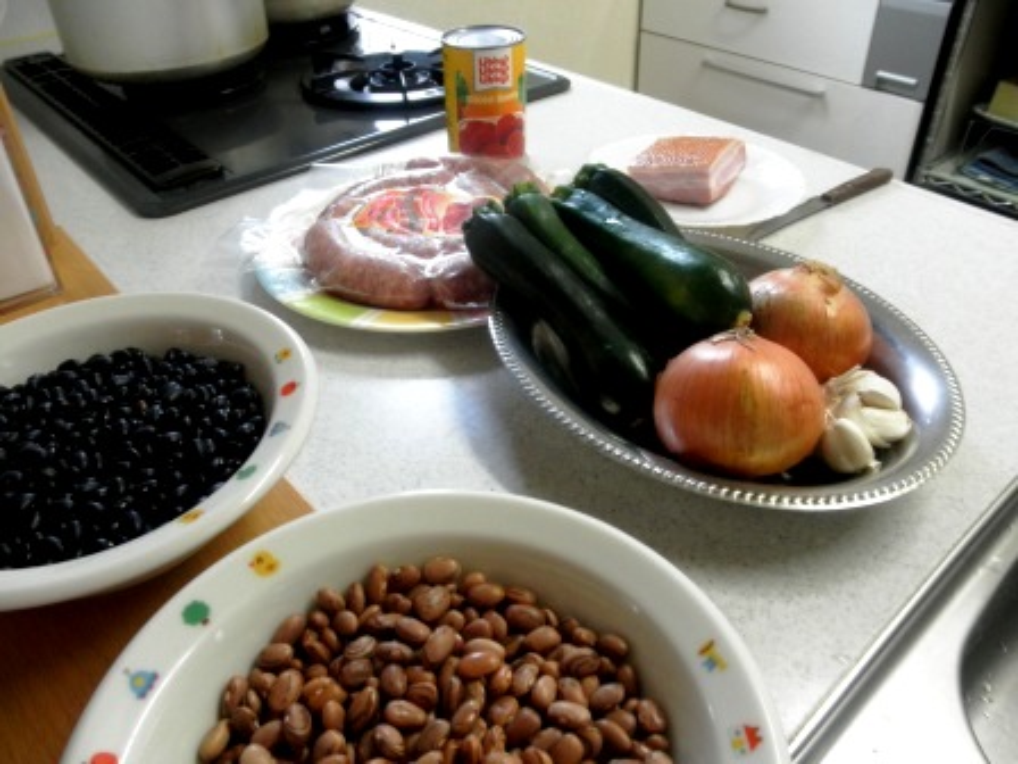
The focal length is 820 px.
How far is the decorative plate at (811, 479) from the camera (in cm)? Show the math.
Opposite edges: (493, 307), (950, 459)
True span across the view ≈ 31.6 cm
Span in the image = √((950 - 493)² + (459 - 307)²) = 482 px
Distance = focal length × true span / span in the image = 820 × 31.6 / 482 = 53.8 cm
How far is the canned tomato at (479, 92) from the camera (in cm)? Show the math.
Opposite edges: (485, 24), (485, 157)
True span across the view ≈ 13.1 cm
Span in the image = 157 - 24 = 133 px
Distance = focal length × true span / span in the image = 820 × 13.1 / 133 = 80.8 cm
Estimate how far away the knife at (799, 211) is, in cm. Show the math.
Opposite edges: (721, 234), (892, 173)
True span across the view ≈ 15.6 cm
Span in the image = √((892 - 721)² + (234 - 173)²) = 182 px
Distance = focal length × true span / span in the image = 820 × 15.6 / 182 = 70.3 cm
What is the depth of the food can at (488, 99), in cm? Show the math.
Opposite edges: (483, 24), (483, 157)
True span across the view ≈ 13.1 cm
Span in the image = 157 - 24 = 133 px
Distance = focal length × true span / span in the image = 820 × 13.1 / 133 = 80.8 cm
